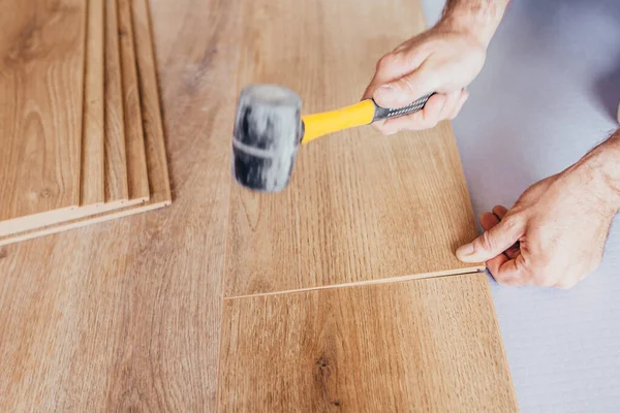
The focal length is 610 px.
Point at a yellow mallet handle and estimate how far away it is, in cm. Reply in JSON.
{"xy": [353, 117], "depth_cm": 70.5}
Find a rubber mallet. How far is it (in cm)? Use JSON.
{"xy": [288, 130], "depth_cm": 61.7}
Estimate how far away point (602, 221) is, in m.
0.76
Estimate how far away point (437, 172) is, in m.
0.85
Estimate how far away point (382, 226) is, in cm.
79.8
